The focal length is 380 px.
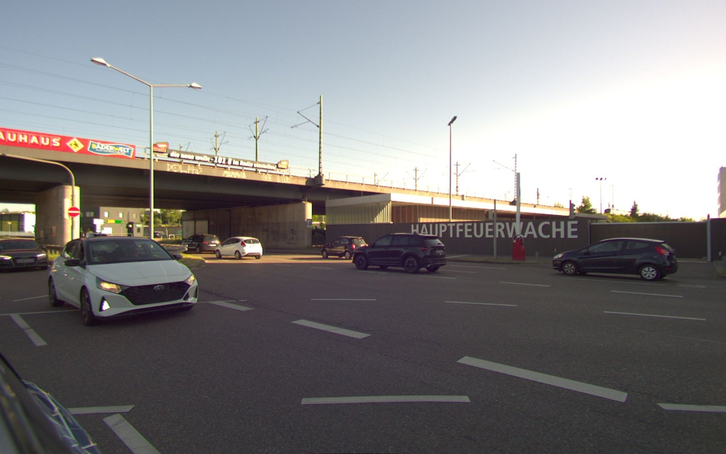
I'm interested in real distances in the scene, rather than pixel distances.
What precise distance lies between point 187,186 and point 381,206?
16.8 meters

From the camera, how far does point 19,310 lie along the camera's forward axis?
25.0 feet

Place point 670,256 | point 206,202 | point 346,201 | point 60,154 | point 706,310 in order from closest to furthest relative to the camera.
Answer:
point 706,310 < point 670,256 < point 60,154 < point 346,201 < point 206,202

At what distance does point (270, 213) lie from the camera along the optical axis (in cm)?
4277

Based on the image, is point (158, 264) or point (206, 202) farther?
point (206, 202)

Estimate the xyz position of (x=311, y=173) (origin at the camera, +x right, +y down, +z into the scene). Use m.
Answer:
(-4.72, -5.23, 38.43)

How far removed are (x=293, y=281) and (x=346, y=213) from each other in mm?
23796

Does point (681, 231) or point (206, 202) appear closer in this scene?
point (681, 231)

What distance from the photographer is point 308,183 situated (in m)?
38.2

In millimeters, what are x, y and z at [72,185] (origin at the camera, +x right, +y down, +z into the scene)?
(-20434, -2800, 27025)

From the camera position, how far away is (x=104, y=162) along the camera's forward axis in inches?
1052

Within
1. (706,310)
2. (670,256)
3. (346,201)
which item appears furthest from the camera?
(346,201)

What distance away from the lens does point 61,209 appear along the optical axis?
26.2m

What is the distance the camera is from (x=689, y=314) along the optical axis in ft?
22.3

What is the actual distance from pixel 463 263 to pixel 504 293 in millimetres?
4529

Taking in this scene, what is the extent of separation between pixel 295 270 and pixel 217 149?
132 feet

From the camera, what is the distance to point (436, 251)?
46.0 feet

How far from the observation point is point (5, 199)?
3839cm

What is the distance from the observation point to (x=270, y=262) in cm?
2266

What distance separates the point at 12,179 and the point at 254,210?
22510mm

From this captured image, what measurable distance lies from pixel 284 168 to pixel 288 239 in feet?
26.3

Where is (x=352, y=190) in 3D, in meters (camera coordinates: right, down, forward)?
(-0.48, -3.85, 42.28)

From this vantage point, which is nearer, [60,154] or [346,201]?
[60,154]
